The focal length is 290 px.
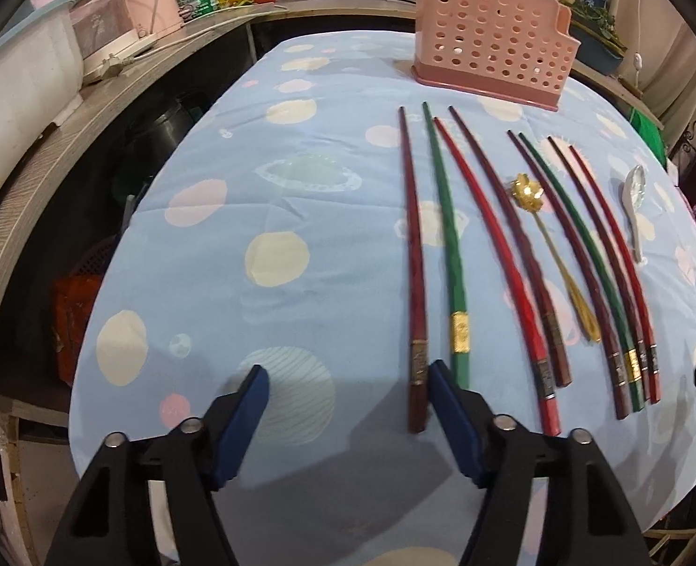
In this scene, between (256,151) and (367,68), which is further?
(367,68)

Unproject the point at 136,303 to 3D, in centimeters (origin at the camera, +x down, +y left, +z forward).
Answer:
(1.2, 12.8, 14.0)

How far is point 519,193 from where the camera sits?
16.1 centimetres

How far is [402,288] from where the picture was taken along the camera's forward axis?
0.140 m

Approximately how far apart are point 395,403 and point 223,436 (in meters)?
0.074

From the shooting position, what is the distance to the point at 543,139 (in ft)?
0.664

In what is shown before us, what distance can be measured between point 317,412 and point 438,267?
0.302 feet

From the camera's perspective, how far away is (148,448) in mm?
61

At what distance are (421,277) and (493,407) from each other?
0.073 m

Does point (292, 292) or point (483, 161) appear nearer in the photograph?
point (292, 292)

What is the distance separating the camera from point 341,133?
0.656ft

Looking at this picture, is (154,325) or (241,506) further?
(154,325)

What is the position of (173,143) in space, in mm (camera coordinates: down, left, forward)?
(-254, 313, 409)

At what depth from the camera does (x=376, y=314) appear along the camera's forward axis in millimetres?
134

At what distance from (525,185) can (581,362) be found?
0.118 m

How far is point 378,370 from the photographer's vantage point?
122 millimetres

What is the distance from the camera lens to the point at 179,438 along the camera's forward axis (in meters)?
0.062

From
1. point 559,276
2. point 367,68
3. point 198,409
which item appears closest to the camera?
point 198,409

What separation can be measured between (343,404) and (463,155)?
185 mm

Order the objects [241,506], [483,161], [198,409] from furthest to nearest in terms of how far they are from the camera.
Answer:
[483,161]
[198,409]
[241,506]

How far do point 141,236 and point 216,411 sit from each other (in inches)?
6.03

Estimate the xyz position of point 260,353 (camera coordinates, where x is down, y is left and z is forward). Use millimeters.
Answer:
(32, 40, 127)

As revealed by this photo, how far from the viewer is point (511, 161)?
18.5cm
